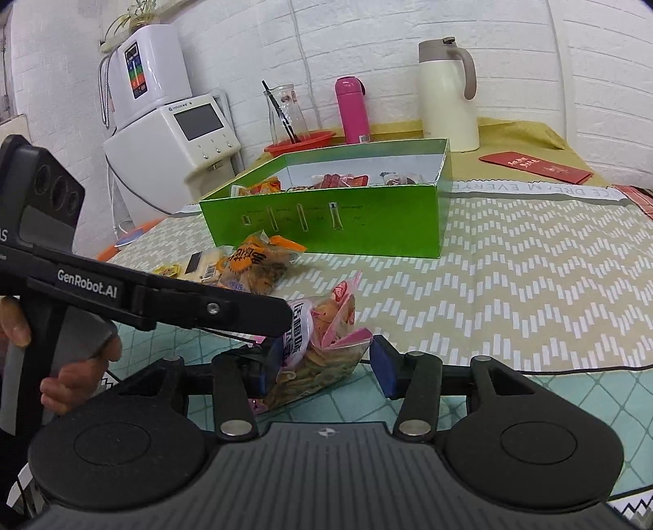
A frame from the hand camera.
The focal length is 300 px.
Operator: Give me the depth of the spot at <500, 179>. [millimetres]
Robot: About 406 millimetres
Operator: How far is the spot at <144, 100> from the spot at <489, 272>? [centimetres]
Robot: About 96 centimetres
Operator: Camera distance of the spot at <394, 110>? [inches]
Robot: About 28 inches
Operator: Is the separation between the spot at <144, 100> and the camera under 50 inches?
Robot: Yes
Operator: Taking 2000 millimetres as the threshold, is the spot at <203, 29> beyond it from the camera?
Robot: No
